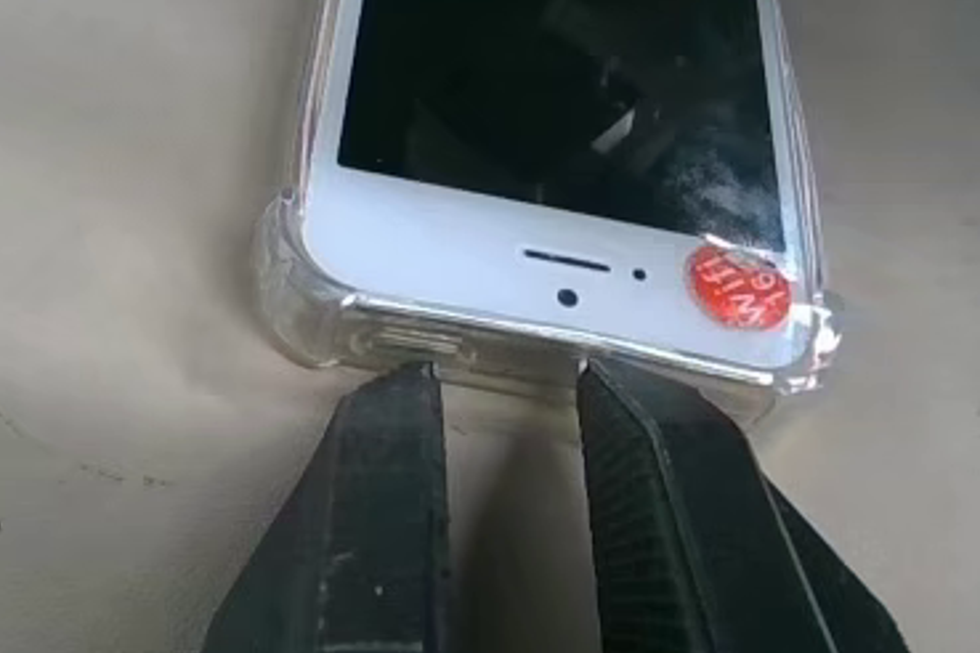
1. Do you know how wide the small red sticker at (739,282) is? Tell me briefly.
1.1 centimetres or so.
